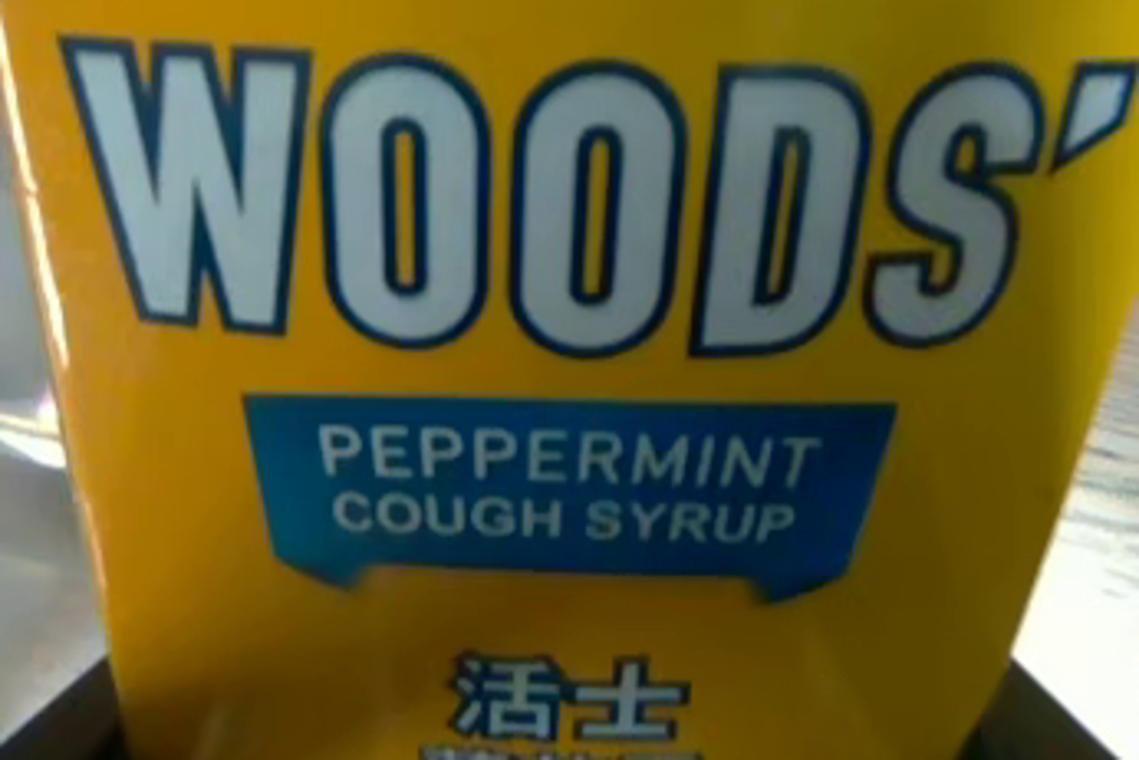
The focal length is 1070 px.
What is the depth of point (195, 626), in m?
0.063
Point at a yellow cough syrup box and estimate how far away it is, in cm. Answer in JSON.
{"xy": [607, 93], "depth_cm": 4.9}
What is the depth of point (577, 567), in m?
0.061
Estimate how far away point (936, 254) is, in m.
0.053
